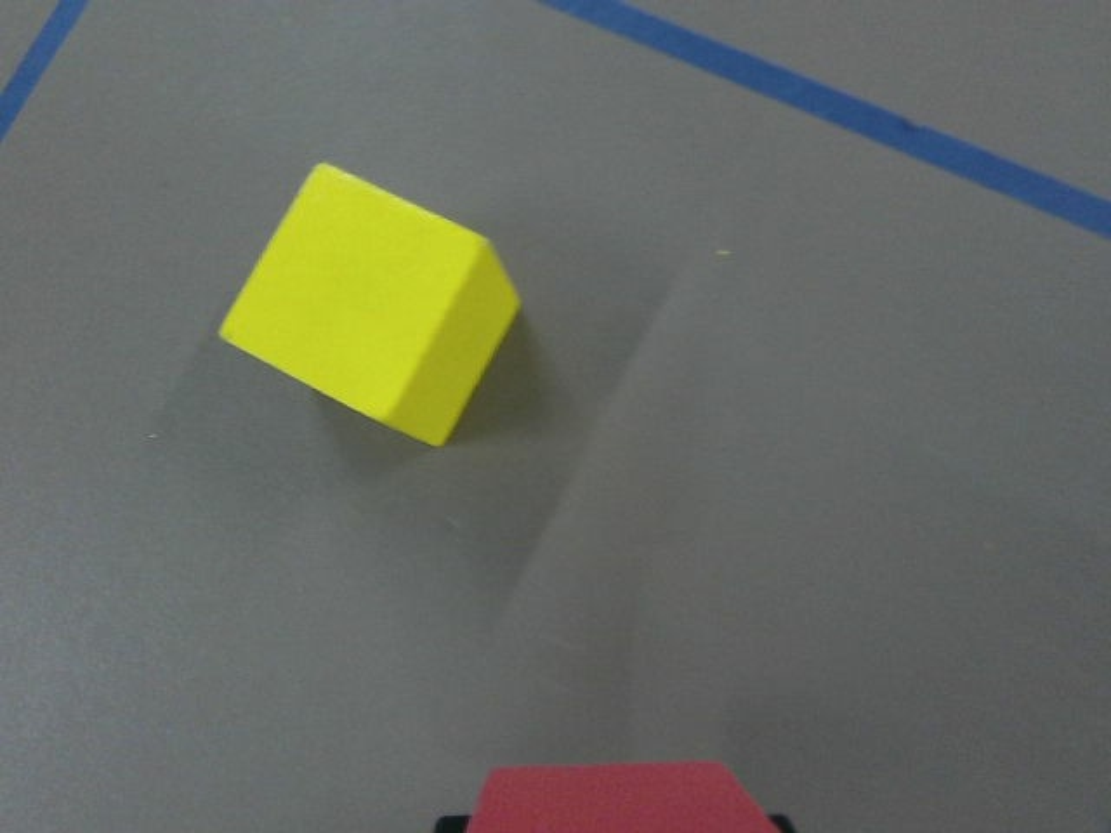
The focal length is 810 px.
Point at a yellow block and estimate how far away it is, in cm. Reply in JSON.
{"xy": [384, 304], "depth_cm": 19.1}
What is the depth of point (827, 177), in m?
0.234
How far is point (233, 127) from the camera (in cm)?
26.1
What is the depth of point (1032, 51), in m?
0.232
